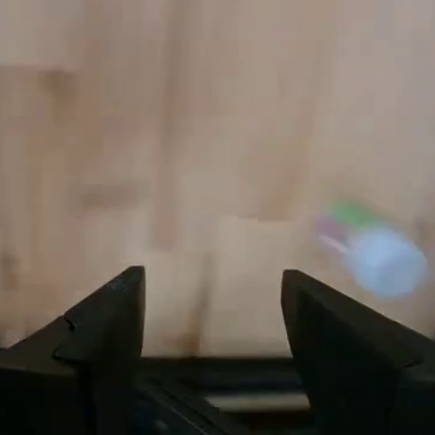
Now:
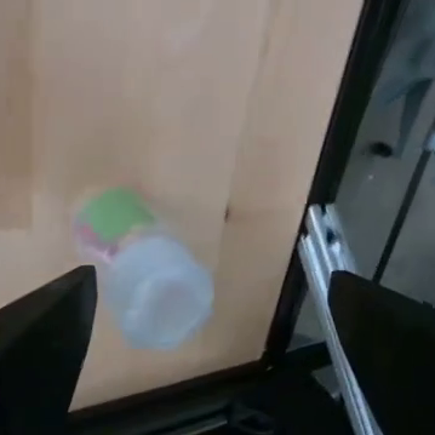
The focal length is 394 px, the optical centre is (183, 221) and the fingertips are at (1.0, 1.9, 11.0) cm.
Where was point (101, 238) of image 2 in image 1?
[343, 228]
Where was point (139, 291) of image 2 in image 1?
[376, 260]
